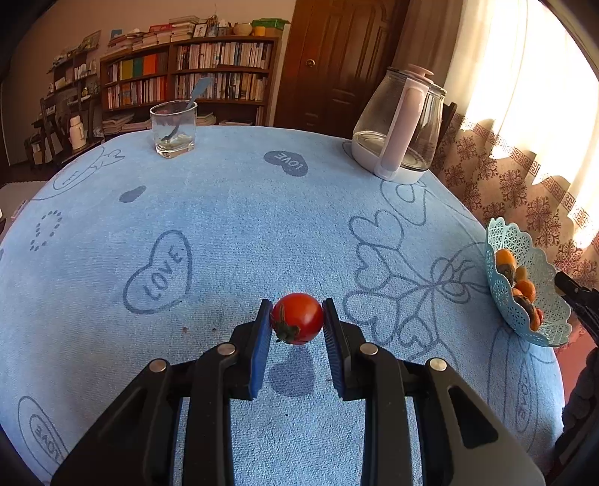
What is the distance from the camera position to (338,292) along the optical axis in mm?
181

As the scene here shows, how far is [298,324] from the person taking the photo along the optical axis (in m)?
0.11

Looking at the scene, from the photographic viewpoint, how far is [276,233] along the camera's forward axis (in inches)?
8.34

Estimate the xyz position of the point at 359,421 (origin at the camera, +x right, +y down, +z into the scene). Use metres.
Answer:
(0.040, 0.112, 0.112)

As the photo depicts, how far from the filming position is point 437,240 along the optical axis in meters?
0.26

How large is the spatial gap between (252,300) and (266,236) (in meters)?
0.07

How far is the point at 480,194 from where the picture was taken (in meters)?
0.69

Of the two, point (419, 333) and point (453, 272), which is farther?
point (453, 272)

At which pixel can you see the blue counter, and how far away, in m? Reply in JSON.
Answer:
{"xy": [225, 231], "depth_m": 0.202}

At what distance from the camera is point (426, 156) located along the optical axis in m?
0.33

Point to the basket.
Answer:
(524, 284)

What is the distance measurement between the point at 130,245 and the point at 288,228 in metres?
0.15

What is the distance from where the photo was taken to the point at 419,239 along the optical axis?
9.81 inches

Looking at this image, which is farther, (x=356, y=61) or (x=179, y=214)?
(x=356, y=61)

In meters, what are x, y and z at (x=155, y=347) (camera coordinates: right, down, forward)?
(-0.094, 0.067, 0.121)

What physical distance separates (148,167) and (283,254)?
23.5cm

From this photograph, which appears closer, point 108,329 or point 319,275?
point 108,329

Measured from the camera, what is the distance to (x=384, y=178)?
0.34m

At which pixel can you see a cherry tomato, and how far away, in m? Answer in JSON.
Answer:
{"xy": [298, 318], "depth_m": 0.108}

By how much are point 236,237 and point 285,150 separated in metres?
0.21
